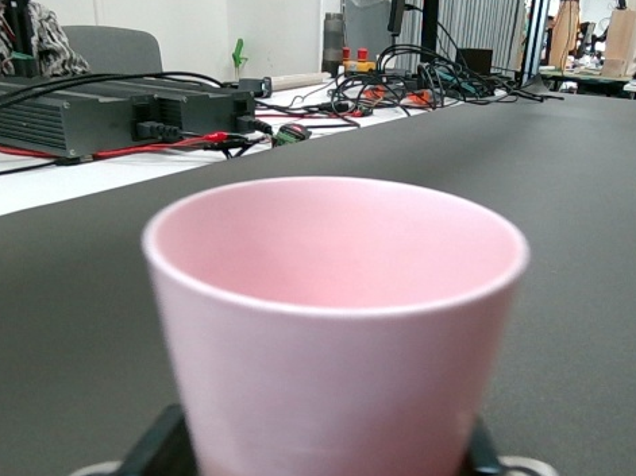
### For the TCP to reach the cup @ (334, 336), what translation is needed in the TCP frame?
0.7 centimetres to the right, then 5.3 centimetres up, then 7.1 centimetres back

